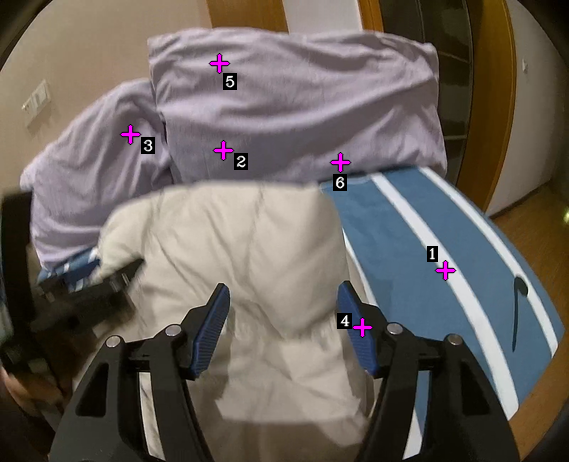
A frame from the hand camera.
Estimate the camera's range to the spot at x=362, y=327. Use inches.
3.1 inches

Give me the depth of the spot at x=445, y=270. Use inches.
8.7 inches

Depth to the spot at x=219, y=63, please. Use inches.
10.8 inches

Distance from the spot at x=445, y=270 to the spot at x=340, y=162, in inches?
9.8 inches

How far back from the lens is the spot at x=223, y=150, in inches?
13.3 inches

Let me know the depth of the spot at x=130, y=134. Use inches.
13.3 inches

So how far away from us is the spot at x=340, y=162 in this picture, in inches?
14.6 inches

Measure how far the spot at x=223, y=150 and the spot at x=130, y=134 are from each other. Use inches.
8.9 inches

